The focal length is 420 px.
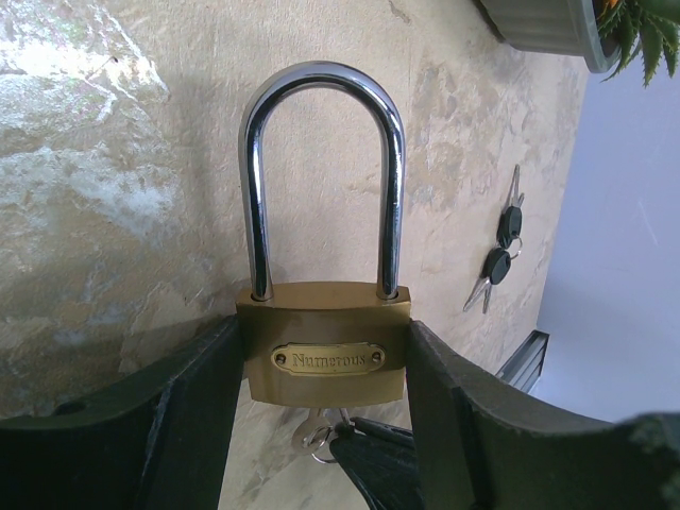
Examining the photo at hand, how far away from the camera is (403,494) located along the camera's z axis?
0.167m

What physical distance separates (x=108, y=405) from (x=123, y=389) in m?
0.010

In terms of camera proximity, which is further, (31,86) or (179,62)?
(179,62)

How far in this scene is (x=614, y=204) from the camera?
527 mm

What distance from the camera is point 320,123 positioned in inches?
6.33

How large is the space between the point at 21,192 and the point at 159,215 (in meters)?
0.033

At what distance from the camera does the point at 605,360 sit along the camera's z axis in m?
0.585

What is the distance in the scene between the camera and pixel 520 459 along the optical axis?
0.052 m

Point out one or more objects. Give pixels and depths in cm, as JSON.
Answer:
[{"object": "key", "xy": [313, 430], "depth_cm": 18.2}, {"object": "brass padlock", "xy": [324, 345], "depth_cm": 13.6}, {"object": "chrome shackle", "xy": [319, 80], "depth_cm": 10.0}]

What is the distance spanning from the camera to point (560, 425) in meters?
0.061

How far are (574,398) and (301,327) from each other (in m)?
0.642

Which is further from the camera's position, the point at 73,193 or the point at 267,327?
the point at 267,327

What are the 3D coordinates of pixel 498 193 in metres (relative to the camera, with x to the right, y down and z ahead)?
(0.124, -0.052, 0.336)

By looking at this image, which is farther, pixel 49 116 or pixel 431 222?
pixel 431 222

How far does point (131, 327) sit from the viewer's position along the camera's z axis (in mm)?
121

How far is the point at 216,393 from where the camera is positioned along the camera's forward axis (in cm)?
10.9

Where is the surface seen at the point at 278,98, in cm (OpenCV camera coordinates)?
(-1.7, -4.0, 10.4)

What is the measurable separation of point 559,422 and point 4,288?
0.117m
